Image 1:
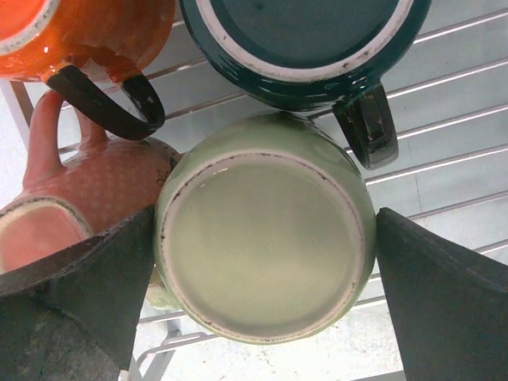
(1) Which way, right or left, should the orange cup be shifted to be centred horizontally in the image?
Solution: right
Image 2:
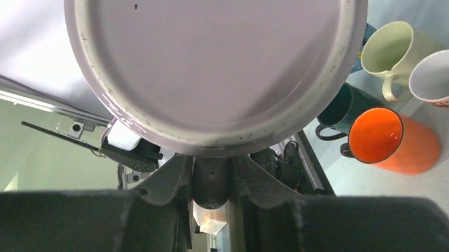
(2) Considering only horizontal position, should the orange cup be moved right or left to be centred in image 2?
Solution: left
